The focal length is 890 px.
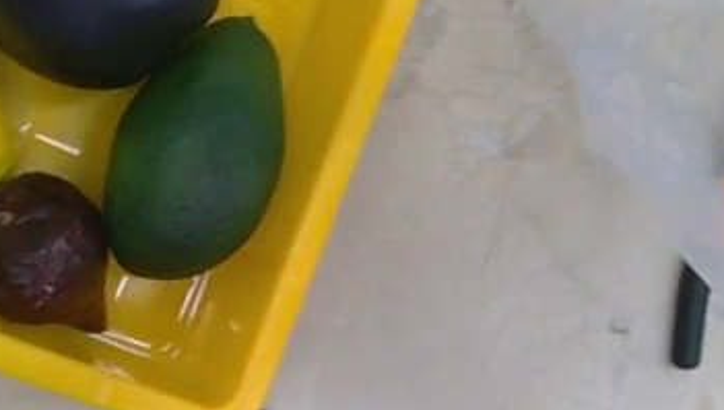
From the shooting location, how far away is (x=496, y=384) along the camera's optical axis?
40.3 cm

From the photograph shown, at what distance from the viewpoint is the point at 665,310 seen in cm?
44.7

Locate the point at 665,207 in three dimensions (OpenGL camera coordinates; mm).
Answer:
(145, -2, -446)

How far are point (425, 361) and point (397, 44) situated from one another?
5.70 inches

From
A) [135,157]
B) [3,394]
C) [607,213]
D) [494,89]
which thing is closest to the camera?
[135,157]

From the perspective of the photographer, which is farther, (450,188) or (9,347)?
(450,188)

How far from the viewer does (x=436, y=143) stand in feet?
1.28

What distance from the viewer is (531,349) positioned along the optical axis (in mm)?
411

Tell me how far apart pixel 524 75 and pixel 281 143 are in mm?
149

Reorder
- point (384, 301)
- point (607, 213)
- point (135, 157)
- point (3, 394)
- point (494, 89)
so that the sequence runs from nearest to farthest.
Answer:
point (135, 157), point (3, 394), point (384, 301), point (494, 89), point (607, 213)

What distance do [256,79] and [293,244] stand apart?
57mm

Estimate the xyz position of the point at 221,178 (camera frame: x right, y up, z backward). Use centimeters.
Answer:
(-4.5, 0.8, -28.3)

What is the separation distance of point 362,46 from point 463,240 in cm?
11.9

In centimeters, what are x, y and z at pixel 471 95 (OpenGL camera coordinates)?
(4.6, 4.7, -39.8)

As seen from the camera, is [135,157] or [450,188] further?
[450,188]

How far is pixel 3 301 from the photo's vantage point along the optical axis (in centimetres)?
26.5

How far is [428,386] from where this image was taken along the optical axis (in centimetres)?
38.7

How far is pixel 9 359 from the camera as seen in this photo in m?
0.25

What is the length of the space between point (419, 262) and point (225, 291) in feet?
0.32

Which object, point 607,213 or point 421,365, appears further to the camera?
point 607,213

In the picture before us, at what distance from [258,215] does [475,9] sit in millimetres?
158

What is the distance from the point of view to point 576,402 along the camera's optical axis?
423 millimetres

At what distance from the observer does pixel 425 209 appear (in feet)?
1.27
